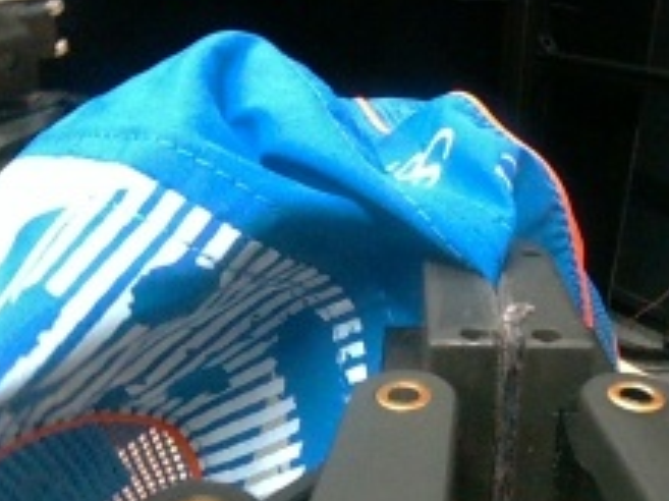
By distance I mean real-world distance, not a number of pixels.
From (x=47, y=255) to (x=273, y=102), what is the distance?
1.80 inches

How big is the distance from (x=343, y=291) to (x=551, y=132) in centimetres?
164.9

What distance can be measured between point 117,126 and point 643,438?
0.10 m

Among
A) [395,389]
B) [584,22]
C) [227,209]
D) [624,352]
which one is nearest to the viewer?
[395,389]

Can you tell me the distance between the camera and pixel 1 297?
4.58 inches

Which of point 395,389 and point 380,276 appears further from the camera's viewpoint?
point 380,276

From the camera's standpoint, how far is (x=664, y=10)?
1.35 m

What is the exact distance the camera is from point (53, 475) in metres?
0.10

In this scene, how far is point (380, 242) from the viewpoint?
11.3cm

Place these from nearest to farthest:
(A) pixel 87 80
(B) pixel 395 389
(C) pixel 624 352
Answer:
(B) pixel 395 389 → (A) pixel 87 80 → (C) pixel 624 352

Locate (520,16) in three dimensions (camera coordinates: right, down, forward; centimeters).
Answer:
(42.6, -53.3, 147.9)

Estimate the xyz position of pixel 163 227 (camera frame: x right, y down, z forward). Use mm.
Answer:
(-29, -4, 118)

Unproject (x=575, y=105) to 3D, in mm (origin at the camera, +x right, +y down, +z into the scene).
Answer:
(588, -353, 1561)

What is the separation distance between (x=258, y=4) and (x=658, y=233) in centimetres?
105.9

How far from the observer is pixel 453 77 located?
1.54 m

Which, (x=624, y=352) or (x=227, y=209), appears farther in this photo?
(x=624, y=352)

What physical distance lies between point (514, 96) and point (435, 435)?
5.268ft

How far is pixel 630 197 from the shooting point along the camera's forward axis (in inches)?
61.87

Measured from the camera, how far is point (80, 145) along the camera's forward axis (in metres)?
0.12

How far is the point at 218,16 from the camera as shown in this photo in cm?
127.8

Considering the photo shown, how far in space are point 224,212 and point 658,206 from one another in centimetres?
163.0

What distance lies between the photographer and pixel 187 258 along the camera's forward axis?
0.373 feet

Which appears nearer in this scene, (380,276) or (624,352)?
(380,276)
